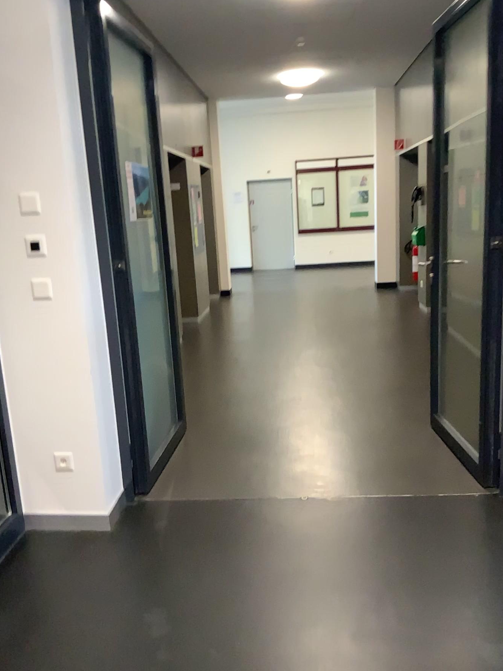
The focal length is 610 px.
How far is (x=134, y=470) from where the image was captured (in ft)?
10.3

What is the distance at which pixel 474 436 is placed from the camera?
3.25 meters

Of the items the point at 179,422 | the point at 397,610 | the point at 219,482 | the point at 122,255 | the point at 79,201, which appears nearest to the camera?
the point at 397,610

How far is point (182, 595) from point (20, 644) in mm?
582

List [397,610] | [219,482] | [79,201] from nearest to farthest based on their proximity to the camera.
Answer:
[397,610]
[79,201]
[219,482]

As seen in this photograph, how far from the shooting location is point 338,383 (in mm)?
4845

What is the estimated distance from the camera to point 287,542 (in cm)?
264

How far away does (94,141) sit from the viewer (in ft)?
8.99

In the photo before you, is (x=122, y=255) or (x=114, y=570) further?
(x=122, y=255)

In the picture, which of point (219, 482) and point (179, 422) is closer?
point (219, 482)

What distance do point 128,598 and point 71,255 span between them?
1.41 meters

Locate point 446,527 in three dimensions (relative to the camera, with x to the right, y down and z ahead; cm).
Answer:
(86, 85, 267)

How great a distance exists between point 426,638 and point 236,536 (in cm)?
96

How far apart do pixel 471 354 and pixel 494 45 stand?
1.59m

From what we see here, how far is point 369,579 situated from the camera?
2.34 meters

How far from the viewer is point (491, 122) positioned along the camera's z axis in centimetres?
271

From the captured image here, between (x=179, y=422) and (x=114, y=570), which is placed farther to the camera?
(x=179, y=422)

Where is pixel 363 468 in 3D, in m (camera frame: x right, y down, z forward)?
(0.62, 0.73, 3.32)

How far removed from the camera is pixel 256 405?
14.6ft

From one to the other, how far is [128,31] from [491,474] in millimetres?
2885

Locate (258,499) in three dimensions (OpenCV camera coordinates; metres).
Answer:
(0.04, 0.83, 3.05)

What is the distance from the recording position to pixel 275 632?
2.08 m

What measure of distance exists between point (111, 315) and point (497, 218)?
183 centimetres
